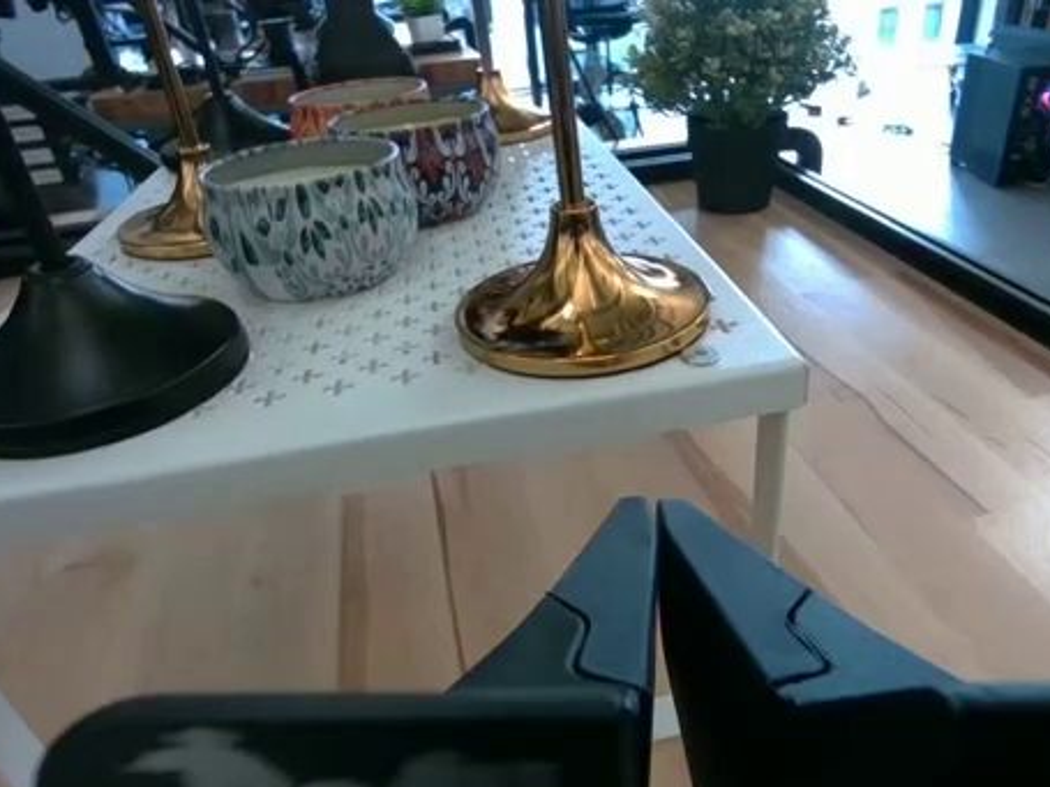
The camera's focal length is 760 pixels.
Sweeping the potted plant @ (735, 56) away from the round patterned candle jar @ (310, 199) means moving it which way in the image, left or right?
Right.
If an ultrasonic sensor beside the lens pinged both, which echo would return first: the round patterned candle jar @ (310, 199) or the potted plant @ (735, 56)?
The round patterned candle jar.
